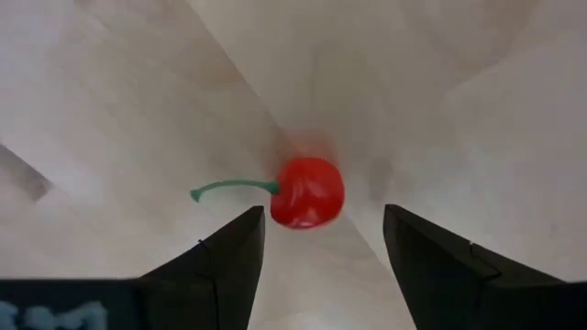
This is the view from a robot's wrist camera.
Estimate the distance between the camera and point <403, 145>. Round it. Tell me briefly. About 0.11 metres from the camera.
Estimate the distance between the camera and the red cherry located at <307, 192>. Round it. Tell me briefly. About 0.11 metres from the camera.
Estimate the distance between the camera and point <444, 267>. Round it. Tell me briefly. About 0.07 metres from the camera.
